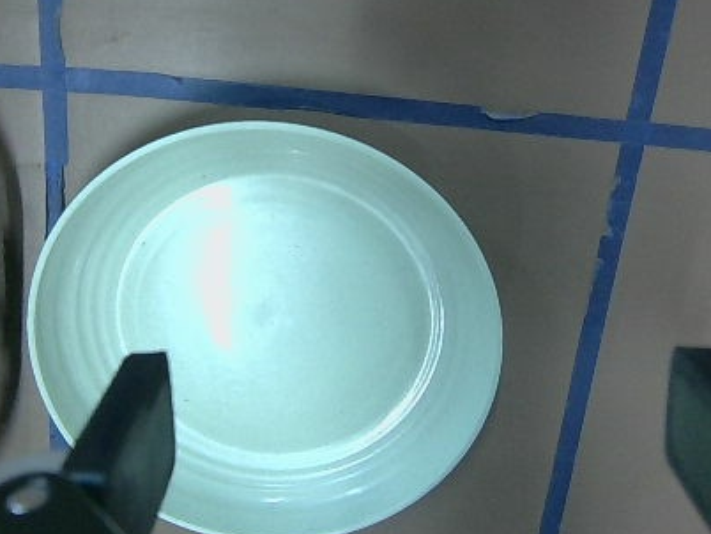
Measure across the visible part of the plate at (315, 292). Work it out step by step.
True size ≈ 19.5 cm
Edge pixels: (90, 183), (446, 473)
Apparent size = √((446 − 90)² + (473 − 183)²) = 459 px
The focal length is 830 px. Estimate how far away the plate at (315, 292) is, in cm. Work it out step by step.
Distance = focal length × true size / apparent size = 830 × 19.5 / 459 = 35.3 cm
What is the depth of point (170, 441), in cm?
14.2
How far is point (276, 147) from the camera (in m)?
0.323
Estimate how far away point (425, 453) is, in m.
0.365
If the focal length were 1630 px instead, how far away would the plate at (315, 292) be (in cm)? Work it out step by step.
Distance = focal length × true size / apparent size = 1630 × 19.5 / 459 = 69.2 cm
